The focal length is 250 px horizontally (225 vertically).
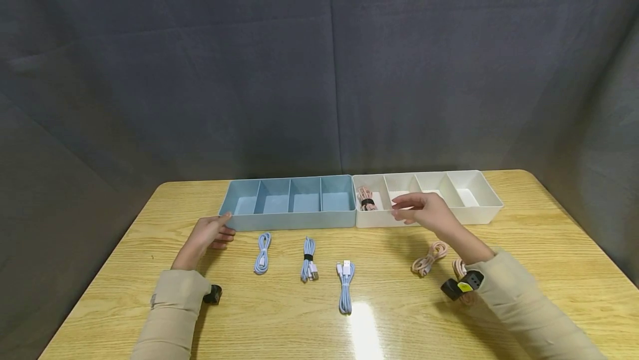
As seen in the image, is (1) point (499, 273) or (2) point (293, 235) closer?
(1) point (499, 273)

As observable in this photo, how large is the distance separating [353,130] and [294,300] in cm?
39.9

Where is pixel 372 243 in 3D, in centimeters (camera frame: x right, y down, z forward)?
(11.4, 14.4, 51.6)

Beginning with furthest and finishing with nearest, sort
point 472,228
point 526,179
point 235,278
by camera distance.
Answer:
point 526,179 → point 472,228 → point 235,278

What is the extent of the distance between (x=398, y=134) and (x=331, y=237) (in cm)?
29.6

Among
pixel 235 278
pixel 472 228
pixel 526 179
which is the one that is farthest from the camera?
pixel 526 179

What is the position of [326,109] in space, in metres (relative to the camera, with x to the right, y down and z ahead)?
(0.018, -0.166, 0.534)

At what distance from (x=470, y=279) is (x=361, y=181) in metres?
0.32

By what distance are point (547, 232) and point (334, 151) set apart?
1.577 feet

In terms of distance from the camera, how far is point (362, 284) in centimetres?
45.8

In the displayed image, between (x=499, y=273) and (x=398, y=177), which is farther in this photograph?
(x=398, y=177)

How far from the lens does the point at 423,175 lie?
0.60 metres

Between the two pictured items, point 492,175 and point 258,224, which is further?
point 492,175

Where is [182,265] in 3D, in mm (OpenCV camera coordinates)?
(-221, 153, 409)

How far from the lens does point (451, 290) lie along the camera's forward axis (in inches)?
14.63

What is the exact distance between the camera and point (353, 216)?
1.754 ft

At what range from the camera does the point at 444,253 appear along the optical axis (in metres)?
0.48

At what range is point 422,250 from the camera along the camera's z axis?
1.633 ft

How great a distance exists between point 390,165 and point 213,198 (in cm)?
46.4

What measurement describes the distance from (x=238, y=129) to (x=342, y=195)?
30.0 cm

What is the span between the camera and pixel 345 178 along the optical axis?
0.61 m

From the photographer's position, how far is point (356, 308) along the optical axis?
1.402 ft

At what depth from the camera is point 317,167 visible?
0.66 metres
